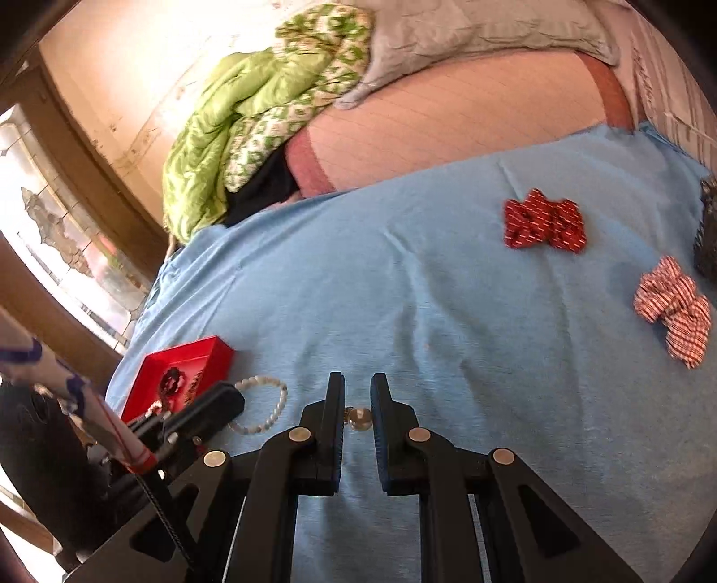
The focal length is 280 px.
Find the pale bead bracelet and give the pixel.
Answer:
[269, 404]

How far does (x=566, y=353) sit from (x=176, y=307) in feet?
2.22

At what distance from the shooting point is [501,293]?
22.2cm

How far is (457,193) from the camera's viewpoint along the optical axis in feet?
1.15

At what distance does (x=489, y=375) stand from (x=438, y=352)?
0.158 ft

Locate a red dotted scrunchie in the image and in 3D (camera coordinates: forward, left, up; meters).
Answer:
[545, 225], at (0.202, -0.178, 0.078)

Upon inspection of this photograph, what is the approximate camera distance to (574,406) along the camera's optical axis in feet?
0.44

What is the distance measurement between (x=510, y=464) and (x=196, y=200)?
2.648ft

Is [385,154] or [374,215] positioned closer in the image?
[374,215]

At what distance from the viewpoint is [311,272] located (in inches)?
15.08

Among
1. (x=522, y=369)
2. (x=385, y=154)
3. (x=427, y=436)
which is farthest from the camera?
(x=385, y=154)

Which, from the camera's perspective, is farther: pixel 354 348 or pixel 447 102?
pixel 447 102

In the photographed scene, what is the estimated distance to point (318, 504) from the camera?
171mm

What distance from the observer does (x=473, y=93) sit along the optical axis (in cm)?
35.3

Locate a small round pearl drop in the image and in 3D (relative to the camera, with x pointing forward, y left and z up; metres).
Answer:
(360, 418), at (0.115, -0.003, -0.048)

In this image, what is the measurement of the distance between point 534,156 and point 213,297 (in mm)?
631

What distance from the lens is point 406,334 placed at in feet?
0.80

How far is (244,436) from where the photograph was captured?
249mm

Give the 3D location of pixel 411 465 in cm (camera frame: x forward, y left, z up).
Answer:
(6.9, -1.7, -4.5)

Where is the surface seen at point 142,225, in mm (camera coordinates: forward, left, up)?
(957, 982, 392)

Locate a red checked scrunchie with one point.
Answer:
[674, 306]
